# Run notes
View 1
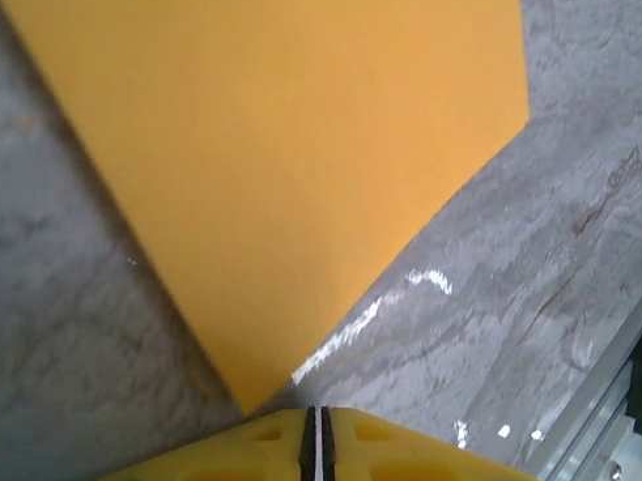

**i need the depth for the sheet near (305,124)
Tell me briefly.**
The camera is 8cm from the sheet near (305,124).

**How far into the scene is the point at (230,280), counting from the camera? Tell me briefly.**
Roughly 7cm from the viewpoint.

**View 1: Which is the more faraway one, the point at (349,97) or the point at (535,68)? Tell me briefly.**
The more distant is the point at (535,68).

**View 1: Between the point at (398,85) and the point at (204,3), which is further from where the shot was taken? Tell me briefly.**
That's the point at (398,85).

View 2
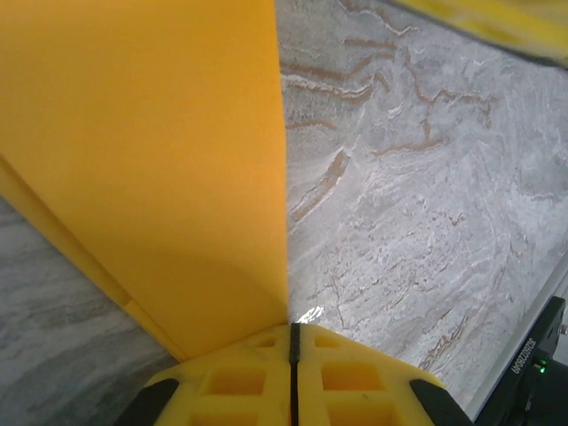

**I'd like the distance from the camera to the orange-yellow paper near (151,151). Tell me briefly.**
6cm.

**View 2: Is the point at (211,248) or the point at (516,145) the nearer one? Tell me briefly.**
Looks like the point at (211,248).

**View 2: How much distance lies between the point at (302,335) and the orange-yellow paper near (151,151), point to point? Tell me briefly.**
Straight line: 5cm.

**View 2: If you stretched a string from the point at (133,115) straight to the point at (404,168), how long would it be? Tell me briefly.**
Looks like 9cm.

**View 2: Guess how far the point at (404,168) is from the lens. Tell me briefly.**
Its depth is about 12cm.

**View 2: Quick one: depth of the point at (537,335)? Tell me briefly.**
Somewhere near 31cm.

